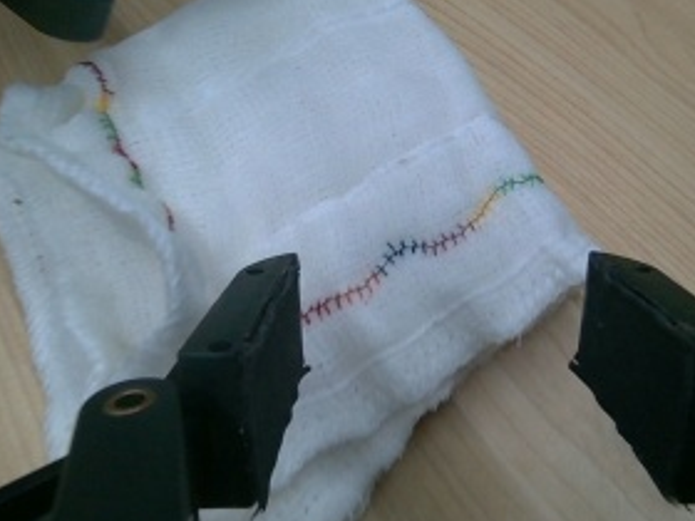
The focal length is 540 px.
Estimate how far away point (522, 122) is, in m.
0.185
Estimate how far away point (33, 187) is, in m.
0.124
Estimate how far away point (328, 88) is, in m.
0.144
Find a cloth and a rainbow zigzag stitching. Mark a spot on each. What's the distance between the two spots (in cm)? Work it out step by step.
Cloth: at (279, 127), depth ≈ 13.9 cm
Rainbow zigzag stitching: at (428, 246), depth ≈ 13.1 cm
Offset in the image plane ≈ 4.9 cm
Depth offset = 13.9 - 13.1 = 0.8 cm
Straight-line distance = √(offset in the image plane² + depth offset²) = √(4.9² + 0.8²) = 5.0 cm
